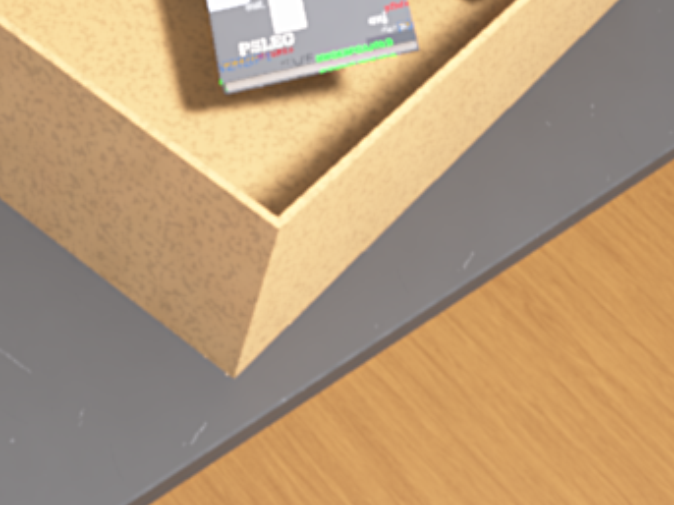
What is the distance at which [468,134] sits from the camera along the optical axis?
1290 millimetres

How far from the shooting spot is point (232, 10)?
123.6 cm

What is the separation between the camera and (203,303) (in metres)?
1.104

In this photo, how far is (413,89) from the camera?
1.340 m

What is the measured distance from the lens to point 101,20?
1.311 metres

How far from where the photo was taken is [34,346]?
111.7cm

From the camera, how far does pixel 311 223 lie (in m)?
1.058

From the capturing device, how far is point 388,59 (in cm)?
135.5

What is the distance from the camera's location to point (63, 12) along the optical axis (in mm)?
1308
